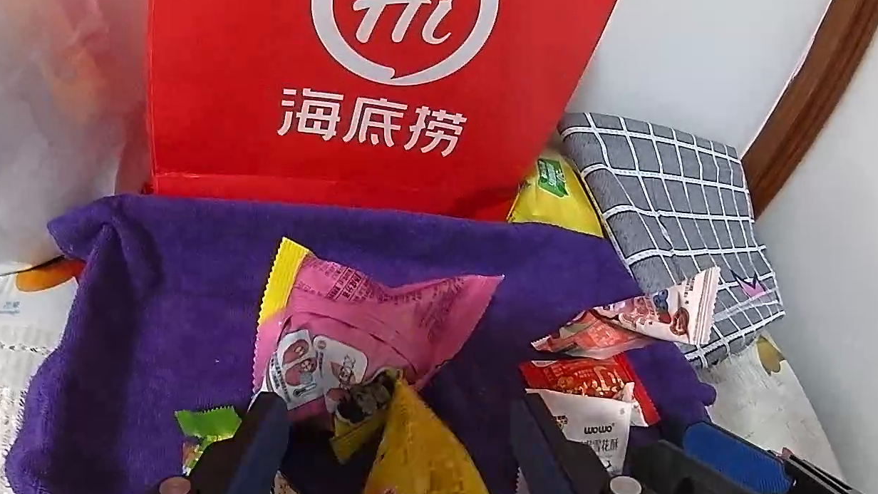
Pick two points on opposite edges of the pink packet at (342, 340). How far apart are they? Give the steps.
Real size ≈ 8.3 cm
Endpoints: (259, 326), (448, 359)
Apparent size = sqrt((448 - 259)^2 + (359 - 326)^2) = 192 px
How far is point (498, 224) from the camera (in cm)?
27.4
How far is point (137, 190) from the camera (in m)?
0.227
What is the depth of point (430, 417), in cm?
14.1
